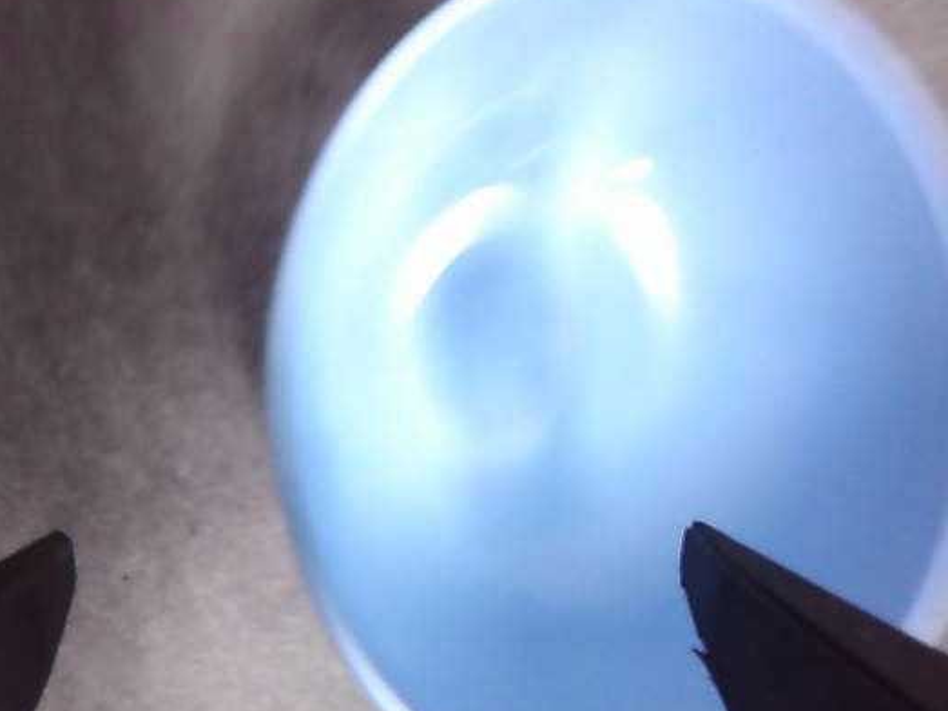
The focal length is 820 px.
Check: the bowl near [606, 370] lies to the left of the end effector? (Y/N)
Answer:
N
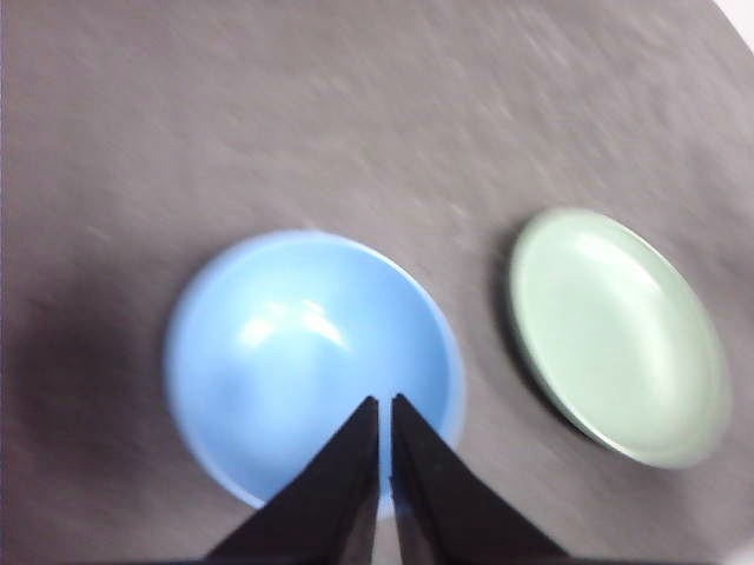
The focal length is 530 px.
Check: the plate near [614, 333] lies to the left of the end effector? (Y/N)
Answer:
N
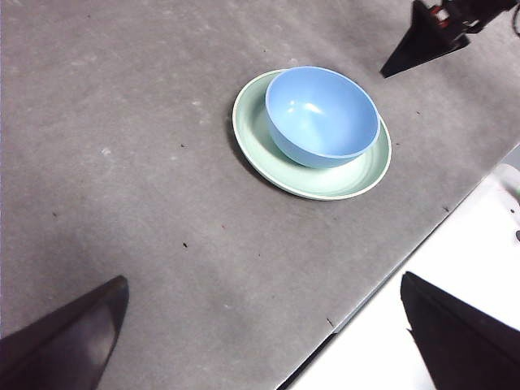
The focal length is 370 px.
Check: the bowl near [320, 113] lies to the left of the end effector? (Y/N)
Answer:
N
